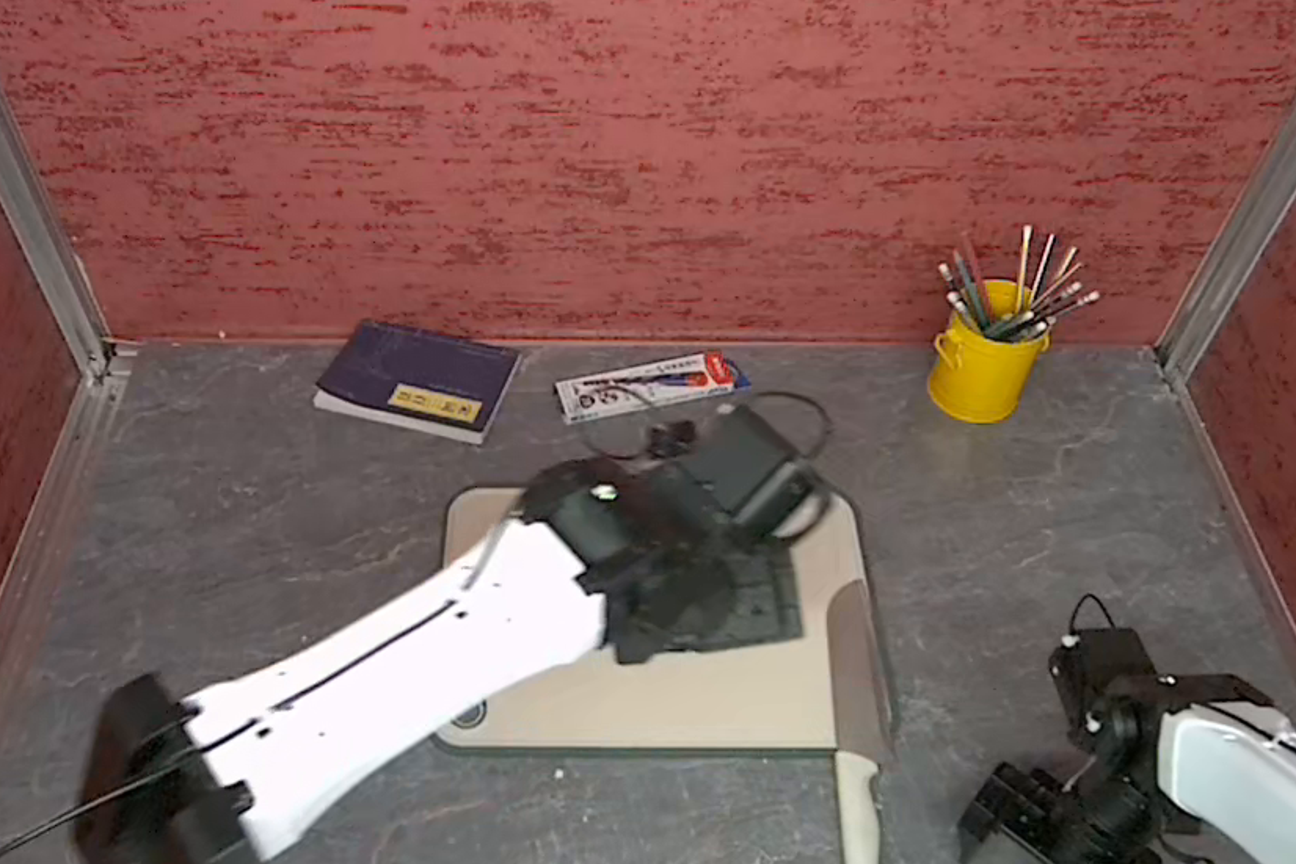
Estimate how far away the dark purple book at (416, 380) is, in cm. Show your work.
Actual span: about 18.8 cm
Endpoints: (332, 359), (499, 401)
Span in the image = sqrt((499 - 332)^2 + (401 - 359)^2) = 172 px
Focal length: about 1140 px
Depth = focal length * actual span / span in the image = 1140 * 18.8 / 172 = 124.6 cm
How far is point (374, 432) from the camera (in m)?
1.16
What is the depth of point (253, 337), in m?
1.27
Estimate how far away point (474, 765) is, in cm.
93.1
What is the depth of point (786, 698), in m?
0.96
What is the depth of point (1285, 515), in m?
1.10
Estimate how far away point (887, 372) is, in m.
1.22
